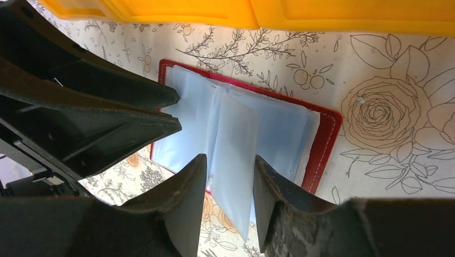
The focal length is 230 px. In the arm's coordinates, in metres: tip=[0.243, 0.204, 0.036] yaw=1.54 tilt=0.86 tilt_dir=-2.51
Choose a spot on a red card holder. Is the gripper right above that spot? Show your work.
Red card holder: at (330, 120)
Spot straight below the gripper: (239, 154)
Error right in the image ≈ 0.052 m
Error up in the image ≈ 0.026 m
Image right, in the arm's axes = (cos(yaw), sin(yaw)) = (cos(1.54), sin(1.54)) = (0.031, 1.000)
Image up, in the arm's axes = (-sin(yaw), cos(yaw)) = (-1.000, 0.031)
Move = error right × image right + error up × image up = 0.052 × (0.031, 1.000) + 0.026 × (-1.000, 0.031) = (-0.024, 0.053) m
Goal = tip + move = (0.243, 0.204) + (-0.024, 0.053) = (0.219, 0.257) m
Length of the move = √((-0.024)² + 0.053²) = 0.058 m
Lined up (within 0.02 m)? 0.058 ≥ 0.02, so no
